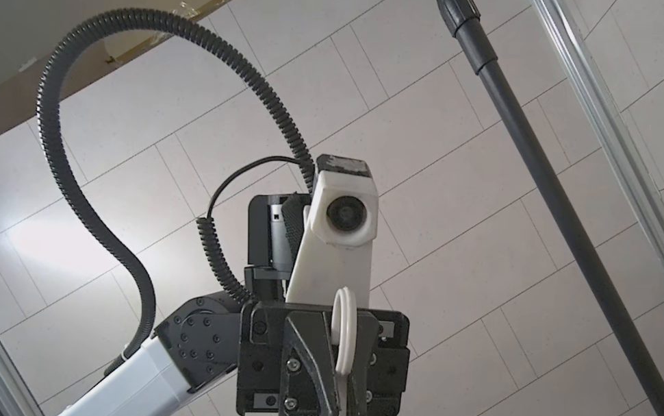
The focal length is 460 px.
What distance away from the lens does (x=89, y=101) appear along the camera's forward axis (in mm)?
896

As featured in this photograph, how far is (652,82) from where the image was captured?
61.0 centimetres

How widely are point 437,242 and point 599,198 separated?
0.284 meters

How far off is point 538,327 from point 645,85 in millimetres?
372

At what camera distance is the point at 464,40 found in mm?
494

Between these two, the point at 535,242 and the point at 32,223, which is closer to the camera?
the point at 535,242

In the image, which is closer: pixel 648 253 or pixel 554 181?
pixel 554 181

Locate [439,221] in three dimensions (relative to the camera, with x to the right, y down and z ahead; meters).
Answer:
(0.185, 0.024, 0.771)

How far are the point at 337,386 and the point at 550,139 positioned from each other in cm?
66.9

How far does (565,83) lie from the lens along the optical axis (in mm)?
761

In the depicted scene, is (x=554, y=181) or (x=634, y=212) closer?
(x=554, y=181)

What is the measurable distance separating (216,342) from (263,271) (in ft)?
0.215

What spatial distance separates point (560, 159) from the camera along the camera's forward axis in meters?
0.747

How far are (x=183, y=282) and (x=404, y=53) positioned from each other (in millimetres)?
516

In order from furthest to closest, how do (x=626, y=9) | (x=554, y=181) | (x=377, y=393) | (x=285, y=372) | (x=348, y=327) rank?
(x=626, y=9) → (x=554, y=181) → (x=377, y=393) → (x=285, y=372) → (x=348, y=327)

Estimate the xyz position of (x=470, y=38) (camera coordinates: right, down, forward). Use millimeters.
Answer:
(145, -157, 488)

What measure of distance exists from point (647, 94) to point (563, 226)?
315 mm

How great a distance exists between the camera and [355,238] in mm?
271

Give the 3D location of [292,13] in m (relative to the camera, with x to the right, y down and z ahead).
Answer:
(-0.055, -0.293, 0.870)

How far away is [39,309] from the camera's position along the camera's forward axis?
84.8 cm

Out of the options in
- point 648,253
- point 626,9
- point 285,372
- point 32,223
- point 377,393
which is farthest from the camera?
point 32,223

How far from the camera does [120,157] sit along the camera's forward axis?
0.872 metres

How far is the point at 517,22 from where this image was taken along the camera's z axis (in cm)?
79.0
